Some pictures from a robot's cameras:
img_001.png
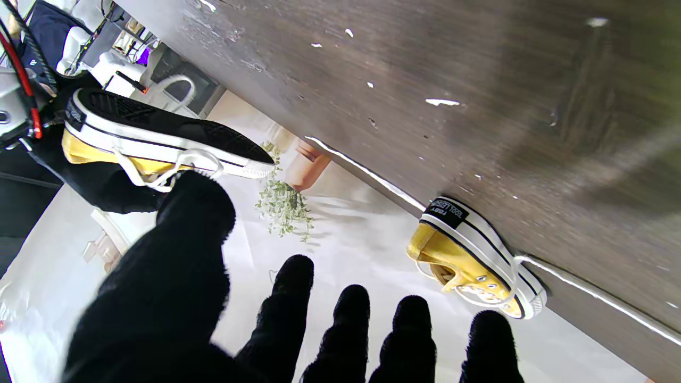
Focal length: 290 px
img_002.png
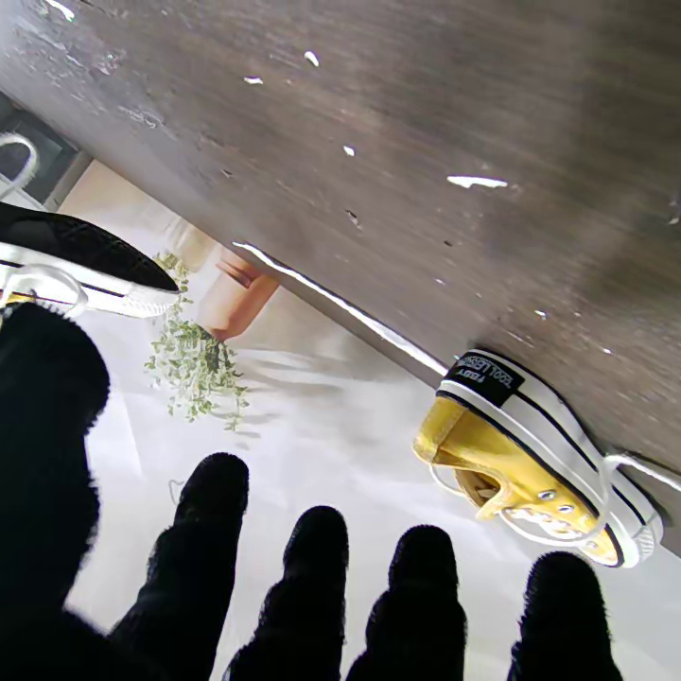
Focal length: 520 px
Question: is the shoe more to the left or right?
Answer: Right

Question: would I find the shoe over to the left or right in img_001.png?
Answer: Right

